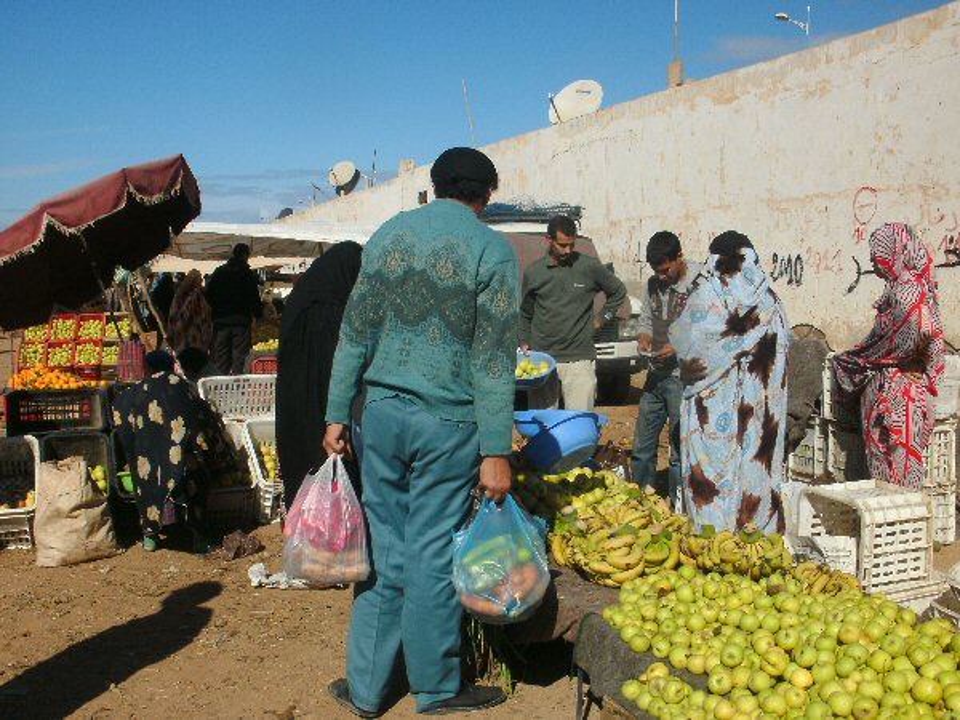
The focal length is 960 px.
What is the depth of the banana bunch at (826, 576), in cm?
402.0
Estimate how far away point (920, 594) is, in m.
5.07
